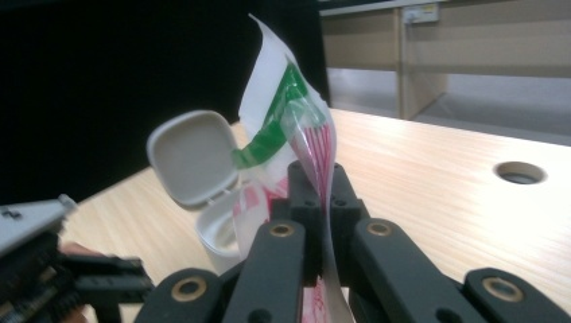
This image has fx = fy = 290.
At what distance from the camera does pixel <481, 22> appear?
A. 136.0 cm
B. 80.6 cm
A
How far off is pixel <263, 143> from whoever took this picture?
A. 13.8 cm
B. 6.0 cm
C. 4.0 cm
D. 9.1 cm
A
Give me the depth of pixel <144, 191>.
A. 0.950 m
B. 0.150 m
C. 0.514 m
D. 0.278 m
C
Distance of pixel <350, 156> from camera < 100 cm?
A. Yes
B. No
A
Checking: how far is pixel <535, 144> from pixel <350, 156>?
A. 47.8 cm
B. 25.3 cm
B
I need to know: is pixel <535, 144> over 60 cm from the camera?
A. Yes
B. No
B
